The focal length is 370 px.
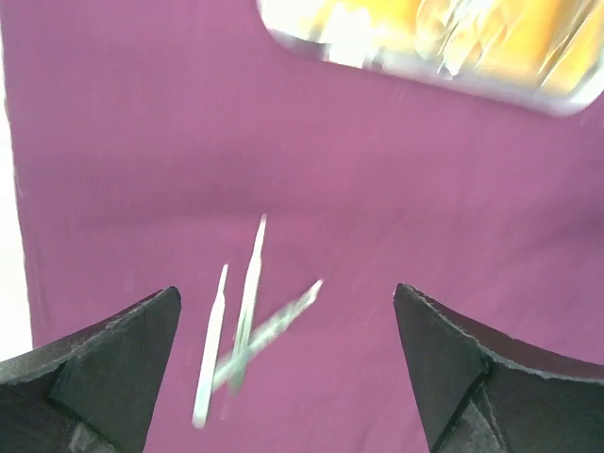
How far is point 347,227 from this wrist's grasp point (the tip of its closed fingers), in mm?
134

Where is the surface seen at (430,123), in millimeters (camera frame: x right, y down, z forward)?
(88, -77, 264)

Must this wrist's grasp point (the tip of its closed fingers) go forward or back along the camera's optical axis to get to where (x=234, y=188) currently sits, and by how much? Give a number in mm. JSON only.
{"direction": "forward", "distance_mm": 110}

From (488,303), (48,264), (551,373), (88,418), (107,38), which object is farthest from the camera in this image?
(488,303)

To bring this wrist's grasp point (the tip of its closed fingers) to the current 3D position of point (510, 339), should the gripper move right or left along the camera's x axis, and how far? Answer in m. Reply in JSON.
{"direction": "right", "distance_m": 0.058}

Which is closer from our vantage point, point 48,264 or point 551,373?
point 551,373

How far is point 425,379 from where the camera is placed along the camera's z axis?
0.371ft

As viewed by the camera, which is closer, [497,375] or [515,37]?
[497,375]

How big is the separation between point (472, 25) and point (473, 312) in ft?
0.712

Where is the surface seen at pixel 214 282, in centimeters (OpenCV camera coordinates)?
(-6.9, 3.9, 27.2)

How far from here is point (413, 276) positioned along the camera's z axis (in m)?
0.289

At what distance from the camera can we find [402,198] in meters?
0.274

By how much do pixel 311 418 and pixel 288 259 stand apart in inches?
5.60

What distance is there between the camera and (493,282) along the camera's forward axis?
11.72 inches

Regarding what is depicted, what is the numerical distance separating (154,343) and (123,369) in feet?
0.067

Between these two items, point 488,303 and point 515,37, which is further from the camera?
point 488,303

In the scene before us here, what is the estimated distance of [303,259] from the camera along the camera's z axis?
0.276 m

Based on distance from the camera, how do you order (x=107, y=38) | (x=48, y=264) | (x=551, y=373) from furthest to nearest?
(x=48, y=264) > (x=107, y=38) > (x=551, y=373)

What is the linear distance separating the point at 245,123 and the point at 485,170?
18.1 centimetres

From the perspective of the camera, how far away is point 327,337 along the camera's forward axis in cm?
29.2

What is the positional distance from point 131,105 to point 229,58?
71 millimetres

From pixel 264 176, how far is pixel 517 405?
21.7cm

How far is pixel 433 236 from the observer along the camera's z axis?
28.4cm

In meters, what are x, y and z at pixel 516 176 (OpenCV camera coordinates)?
(0.160, -0.041, 0.281)

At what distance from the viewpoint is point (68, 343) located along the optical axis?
0.090m

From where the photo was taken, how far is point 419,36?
24.9cm

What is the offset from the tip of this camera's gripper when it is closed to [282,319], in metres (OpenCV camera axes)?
(-0.012, 0.045, 0.136)
